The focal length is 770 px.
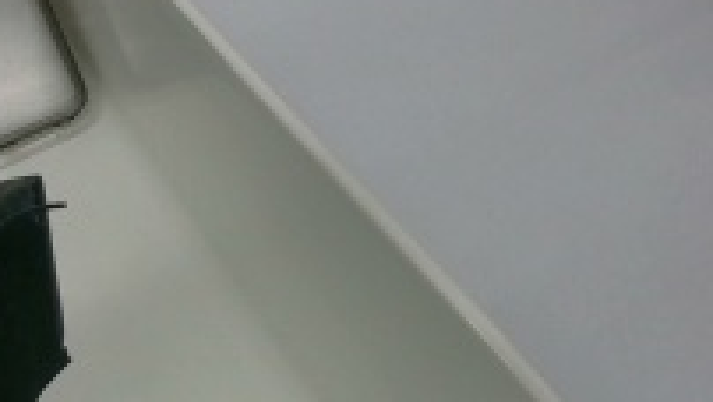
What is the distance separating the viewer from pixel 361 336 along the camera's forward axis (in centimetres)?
15.5

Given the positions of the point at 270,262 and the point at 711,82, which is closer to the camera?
the point at 270,262

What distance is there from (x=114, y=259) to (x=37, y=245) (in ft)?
0.49

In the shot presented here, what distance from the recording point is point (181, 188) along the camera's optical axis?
0.23m

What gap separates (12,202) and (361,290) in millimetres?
75

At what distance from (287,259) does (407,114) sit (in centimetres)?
11.9

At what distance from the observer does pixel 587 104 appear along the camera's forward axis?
287 mm

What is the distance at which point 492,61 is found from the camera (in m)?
0.30

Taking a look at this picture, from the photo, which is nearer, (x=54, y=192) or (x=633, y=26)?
(x=54, y=192)

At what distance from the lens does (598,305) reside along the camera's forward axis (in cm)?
23.1

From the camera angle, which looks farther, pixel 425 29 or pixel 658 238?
pixel 425 29

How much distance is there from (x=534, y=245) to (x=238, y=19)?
152 mm

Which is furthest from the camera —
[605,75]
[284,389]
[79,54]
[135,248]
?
[605,75]

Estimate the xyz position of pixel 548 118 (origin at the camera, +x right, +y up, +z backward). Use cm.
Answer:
(7.1, 3.1, -28.1)

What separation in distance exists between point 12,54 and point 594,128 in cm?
20.3

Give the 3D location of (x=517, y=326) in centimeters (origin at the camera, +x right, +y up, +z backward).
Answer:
(4.6, -3.6, -22.4)

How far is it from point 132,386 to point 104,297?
30 millimetres

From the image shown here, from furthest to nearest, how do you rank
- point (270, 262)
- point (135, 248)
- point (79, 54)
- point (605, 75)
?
point (605, 75)
point (79, 54)
point (135, 248)
point (270, 262)

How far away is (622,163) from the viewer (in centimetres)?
26.8

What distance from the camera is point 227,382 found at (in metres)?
0.21

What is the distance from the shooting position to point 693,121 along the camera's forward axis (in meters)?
0.28

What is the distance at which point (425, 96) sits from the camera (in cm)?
28.5

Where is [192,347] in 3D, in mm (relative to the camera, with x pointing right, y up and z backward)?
(-45, -40, -216)
